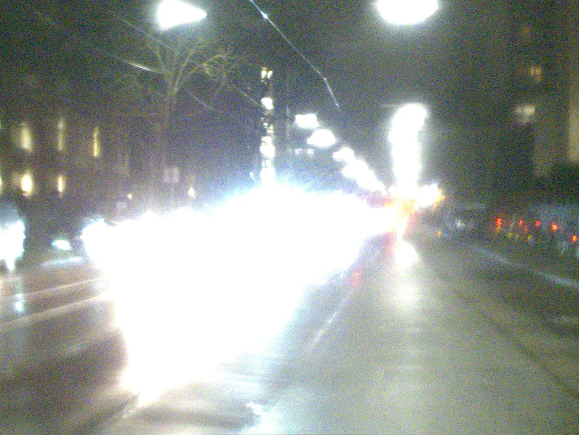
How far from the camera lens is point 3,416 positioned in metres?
8.93

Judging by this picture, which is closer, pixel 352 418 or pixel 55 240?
pixel 352 418

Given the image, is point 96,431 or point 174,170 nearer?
point 96,431

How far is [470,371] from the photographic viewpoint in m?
12.0

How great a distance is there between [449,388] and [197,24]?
154ft

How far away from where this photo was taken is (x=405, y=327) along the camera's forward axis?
16.3 metres

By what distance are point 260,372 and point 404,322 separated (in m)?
5.82

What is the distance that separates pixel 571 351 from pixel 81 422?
284 inches

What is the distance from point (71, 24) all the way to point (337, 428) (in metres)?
31.2

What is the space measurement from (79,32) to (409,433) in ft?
104

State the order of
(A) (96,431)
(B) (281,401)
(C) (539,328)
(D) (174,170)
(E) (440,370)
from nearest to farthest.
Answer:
(A) (96,431) → (B) (281,401) → (E) (440,370) → (C) (539,328) → (D) (174,170)

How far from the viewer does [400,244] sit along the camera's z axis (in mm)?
56033

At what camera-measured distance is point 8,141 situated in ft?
208

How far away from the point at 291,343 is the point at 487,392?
3.75 metres

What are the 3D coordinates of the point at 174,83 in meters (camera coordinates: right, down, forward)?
(-5.03, -5.82, 54.38)

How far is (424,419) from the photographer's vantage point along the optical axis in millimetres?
9196

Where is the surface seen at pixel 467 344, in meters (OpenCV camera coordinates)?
(2.07, 1.46, 14.41)

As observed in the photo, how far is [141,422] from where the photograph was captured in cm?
874

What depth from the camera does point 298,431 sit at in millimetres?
8948

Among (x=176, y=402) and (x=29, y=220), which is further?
(x=29, y=220)

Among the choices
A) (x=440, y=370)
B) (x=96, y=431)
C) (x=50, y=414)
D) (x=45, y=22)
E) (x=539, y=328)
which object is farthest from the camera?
(x=45, y=22)

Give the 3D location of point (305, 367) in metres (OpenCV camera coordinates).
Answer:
(0.16, 1.45, 12.07)

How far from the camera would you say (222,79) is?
52.8m
